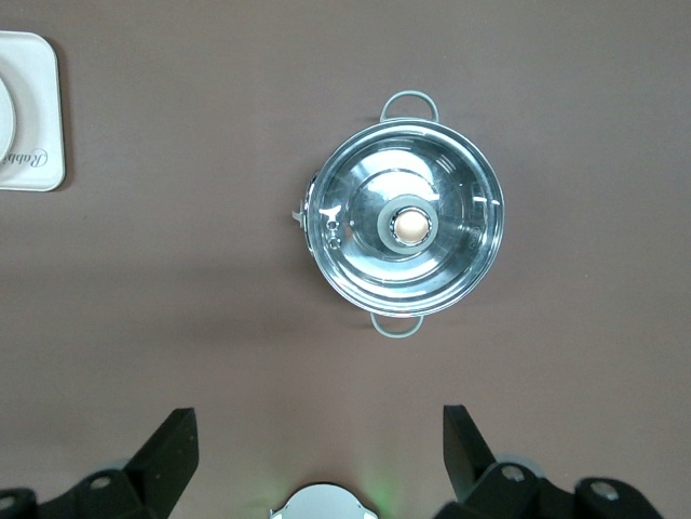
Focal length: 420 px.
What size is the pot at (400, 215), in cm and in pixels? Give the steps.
True size ≈ 24.4 cm
Edge pixels: (334, 286), (478, 149)
Size in the image = √((478 − 334)² + (286 − 149)²) = 199 px
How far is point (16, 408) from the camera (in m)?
0.698
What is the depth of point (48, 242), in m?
0.649
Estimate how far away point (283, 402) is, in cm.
69.5
